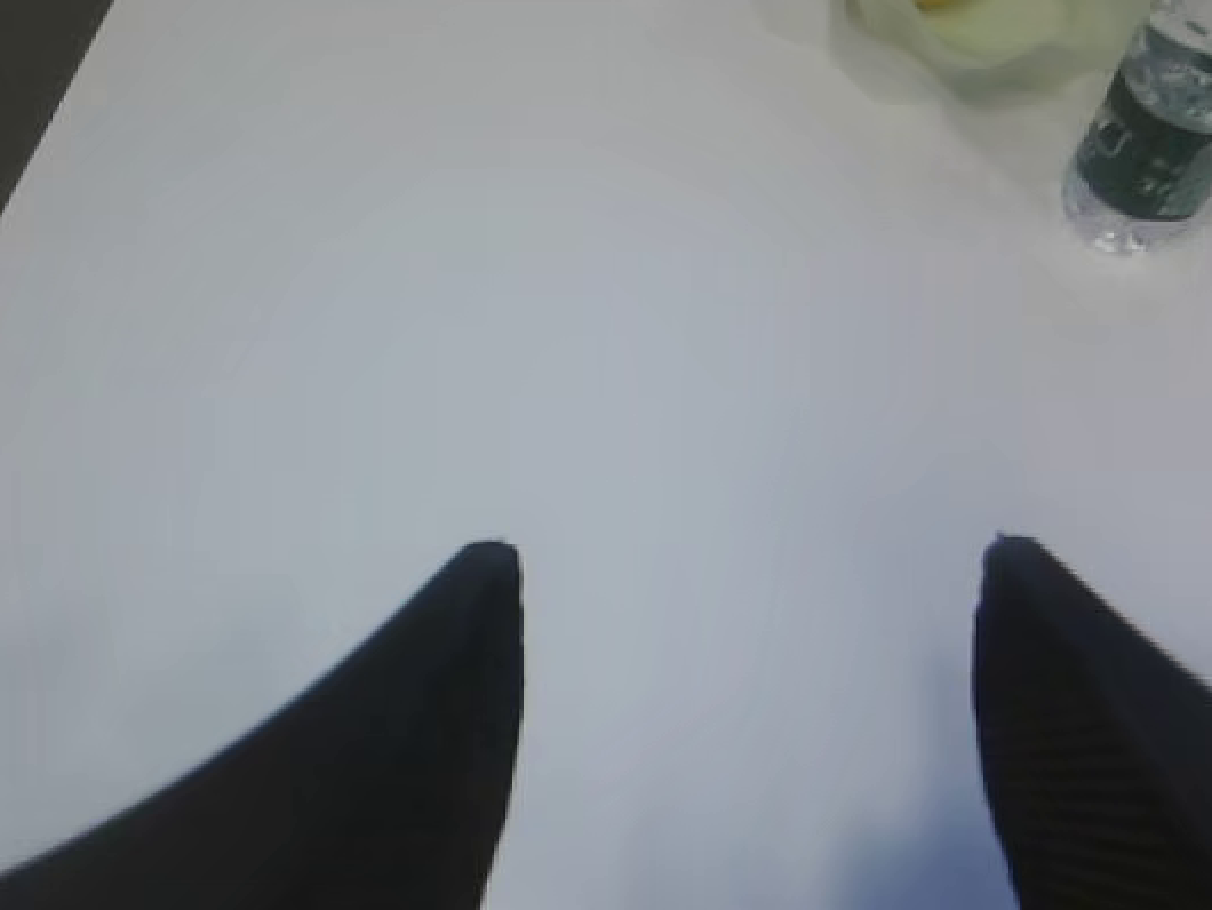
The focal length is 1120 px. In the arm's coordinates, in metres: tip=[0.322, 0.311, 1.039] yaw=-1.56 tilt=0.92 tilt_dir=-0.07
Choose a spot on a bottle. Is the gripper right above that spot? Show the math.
Bottle: pixel (1203, 69)
Going straight down, the gripper lands at: (642, 881)
Gap right in the image ≈ 0.188 m
Gap up in the image ≈ 0.262 m
Image right, in the arm's axes = (cos(yaw), sin(yaw)) = (cos(-1.56), sin(-1.56)) = (0.011, -1.000)
Image up, in the arm's axes = (-sin(yaw), cos(yaw)) = (1.000, 0.011)
Move = gap right · image right + gap up · image up = 0.188 · (0.011, -1.000) + 0.262 · (1.000, 0.011) = (0.264, -0.185) m
New position = tip + move = (0.322, 0.311) + (0.264, -0.185) = (0.586, 0.126) m
Length of the move = √(0.264² + (-0.185)²) = 0.322 m
Lined up (within 0.02 m)? 0.322 ≥ 0.02, so no
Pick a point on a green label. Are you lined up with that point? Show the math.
Green label: pixel (1153, 168)
Going straight down, the gripper lands at: (642, 881)
Gap right in the image ≈ 0.191 m
Gap up in the image ≈ 0.257 m
Image right, in the arm's axes = (cos(yaw), sin(yaw)) = (cos(-1.56), sin(-1.56)) = (0.011, -1.000)
Image up, in the arm's axes = (-sin(yaw), cos(yaw)) = (1.000, 0.011)
Move = gap right · image right + gap up · image up = 0.191 · (0.011, -1.000) + 0.257 · (1.000, 0.011) = (0.259, -0.188) m
New position = tip + move = (0.322, 0.311) + (0.259, -0.188) = (0.581, 0.123) m
Length of the move = √(0.259² + (-0.188)²) = 0.320 m
Lined up (within 0.02 m)? 0.320 ≥ 0.02, so no
